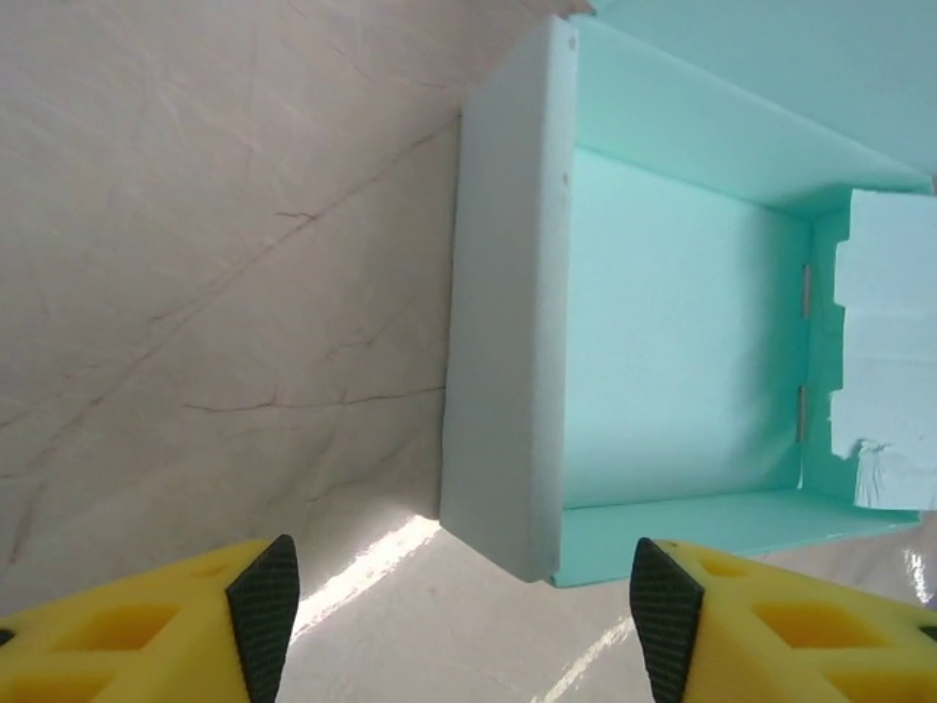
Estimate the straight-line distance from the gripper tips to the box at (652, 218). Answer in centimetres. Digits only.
12.2
